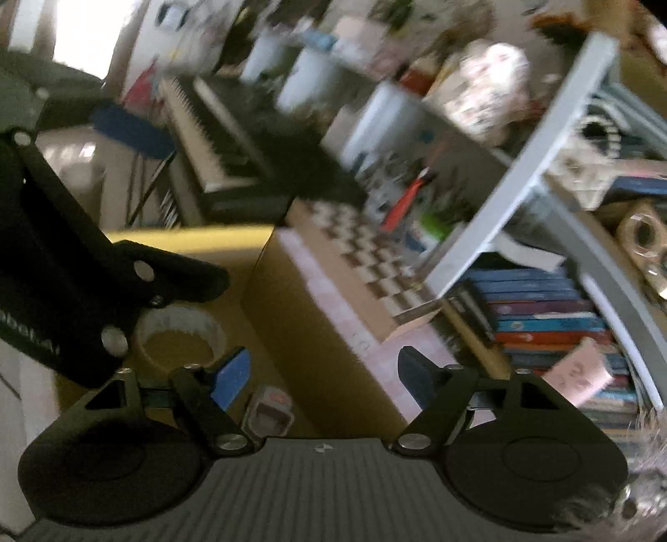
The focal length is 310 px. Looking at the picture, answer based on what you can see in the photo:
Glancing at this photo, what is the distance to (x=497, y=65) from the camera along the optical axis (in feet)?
1.139

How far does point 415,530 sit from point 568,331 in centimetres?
55.3

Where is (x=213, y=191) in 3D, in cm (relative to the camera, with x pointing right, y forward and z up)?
(-18.8, 49.9, 14.7)

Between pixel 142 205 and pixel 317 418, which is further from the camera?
pixel 142 205

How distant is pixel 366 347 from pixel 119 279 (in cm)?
38.2

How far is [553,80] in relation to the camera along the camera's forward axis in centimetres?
37.7

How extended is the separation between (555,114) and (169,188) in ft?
4.057

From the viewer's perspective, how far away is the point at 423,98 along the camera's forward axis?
0.555m

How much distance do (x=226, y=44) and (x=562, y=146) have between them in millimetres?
2358

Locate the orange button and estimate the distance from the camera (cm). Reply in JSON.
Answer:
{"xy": [277, 398], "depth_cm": 25.8}

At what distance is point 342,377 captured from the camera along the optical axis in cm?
24.6

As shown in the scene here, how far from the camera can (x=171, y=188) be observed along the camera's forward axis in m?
1.088

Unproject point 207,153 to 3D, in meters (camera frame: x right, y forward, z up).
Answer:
(-0.243, 0.590, 0.263)

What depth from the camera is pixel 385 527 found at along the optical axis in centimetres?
3.4

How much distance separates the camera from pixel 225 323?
0.340 metres

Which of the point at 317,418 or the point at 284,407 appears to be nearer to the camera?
the point at 284,407

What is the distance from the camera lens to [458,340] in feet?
1.732

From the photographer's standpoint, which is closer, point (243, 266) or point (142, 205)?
point (243, 266)
